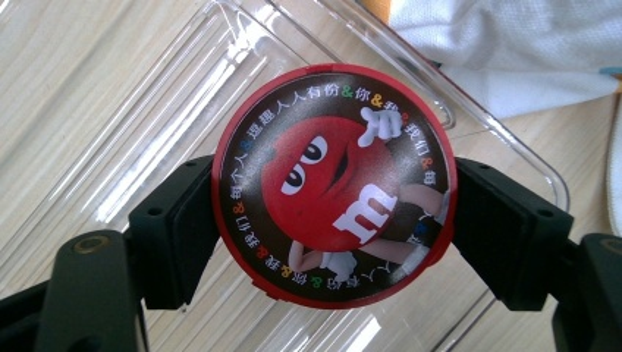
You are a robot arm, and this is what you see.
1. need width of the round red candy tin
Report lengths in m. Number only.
0.056
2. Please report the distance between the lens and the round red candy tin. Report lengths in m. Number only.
0.072
